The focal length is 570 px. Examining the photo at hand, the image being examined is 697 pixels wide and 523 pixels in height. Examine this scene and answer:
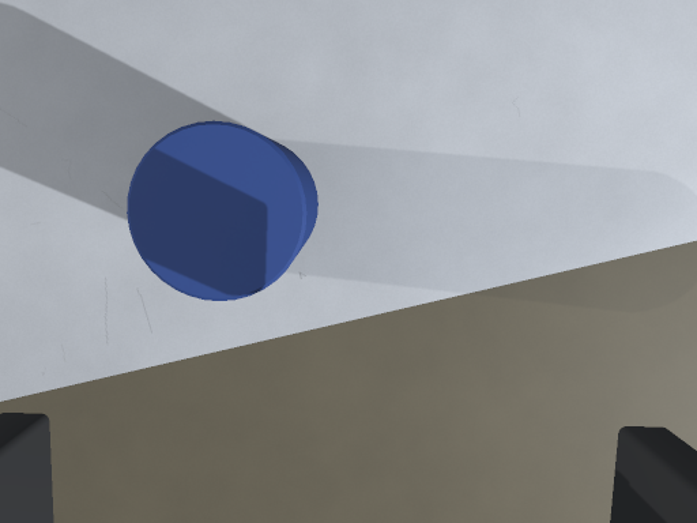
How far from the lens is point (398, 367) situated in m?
0.229

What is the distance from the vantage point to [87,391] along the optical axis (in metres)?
0.231

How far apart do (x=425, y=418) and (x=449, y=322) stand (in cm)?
4.2

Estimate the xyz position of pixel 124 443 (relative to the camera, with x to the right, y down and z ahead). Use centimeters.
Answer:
(-9.3, 7.5, 23.4)

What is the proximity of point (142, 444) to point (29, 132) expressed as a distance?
0.131 m

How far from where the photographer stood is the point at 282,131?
0.216 m

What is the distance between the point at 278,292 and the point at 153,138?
7.6 cm

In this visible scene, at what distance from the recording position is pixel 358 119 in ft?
0.707

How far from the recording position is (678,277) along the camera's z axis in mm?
224

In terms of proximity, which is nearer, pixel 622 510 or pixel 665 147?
pixel 622 510

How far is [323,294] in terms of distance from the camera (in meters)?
0.225

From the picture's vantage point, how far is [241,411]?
23.2 cm

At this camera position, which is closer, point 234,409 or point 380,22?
point 380,22

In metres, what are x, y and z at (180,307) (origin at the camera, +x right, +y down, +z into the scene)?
(-0.067, 0.018, 0.226)

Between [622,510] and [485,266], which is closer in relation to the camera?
[622,510]

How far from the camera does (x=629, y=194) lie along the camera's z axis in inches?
8.63

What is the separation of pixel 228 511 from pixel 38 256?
12.9 centimetres

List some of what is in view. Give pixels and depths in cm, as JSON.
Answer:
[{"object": "cylinder", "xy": [219, 210], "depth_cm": 15.9}]
